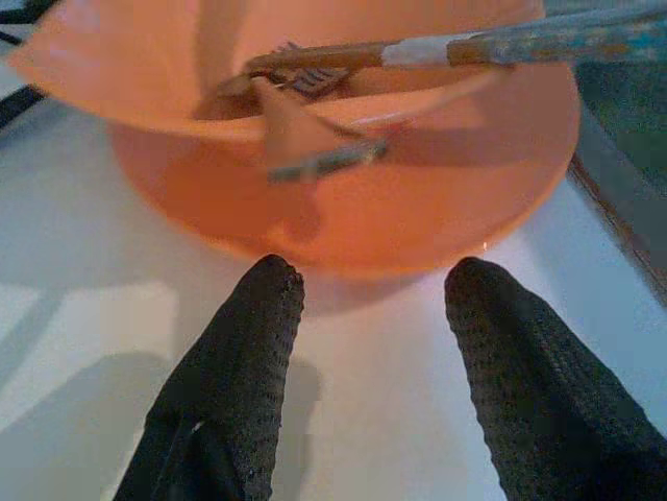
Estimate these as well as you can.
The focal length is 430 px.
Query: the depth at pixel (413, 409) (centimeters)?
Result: Close to 13.0 centimeters.
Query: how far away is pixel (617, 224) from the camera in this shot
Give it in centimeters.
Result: It's roughly 17.2 centimeters from the lens.
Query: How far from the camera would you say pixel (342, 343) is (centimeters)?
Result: I'd estimate 14.4 centimeters.
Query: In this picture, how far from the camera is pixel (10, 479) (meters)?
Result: 0.124 meters.
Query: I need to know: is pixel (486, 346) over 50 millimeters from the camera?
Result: Yes.
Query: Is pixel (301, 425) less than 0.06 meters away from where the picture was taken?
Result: No.
